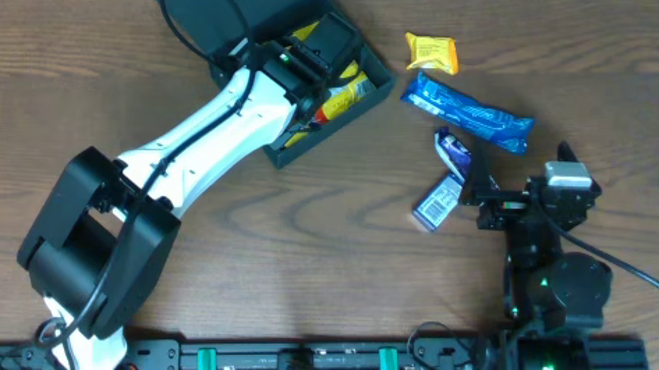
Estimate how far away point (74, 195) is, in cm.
45.9
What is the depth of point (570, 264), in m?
0.597
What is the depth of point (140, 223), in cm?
44.5
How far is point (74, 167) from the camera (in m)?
0.458
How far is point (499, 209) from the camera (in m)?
0.687
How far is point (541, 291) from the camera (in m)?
0.611
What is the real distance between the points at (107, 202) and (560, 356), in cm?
46.7
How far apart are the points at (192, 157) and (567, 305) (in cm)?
36.9
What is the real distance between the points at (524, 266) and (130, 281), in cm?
43.0
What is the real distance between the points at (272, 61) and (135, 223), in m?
0.224
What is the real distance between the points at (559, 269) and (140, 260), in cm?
39.2
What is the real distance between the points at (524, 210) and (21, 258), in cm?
50.4
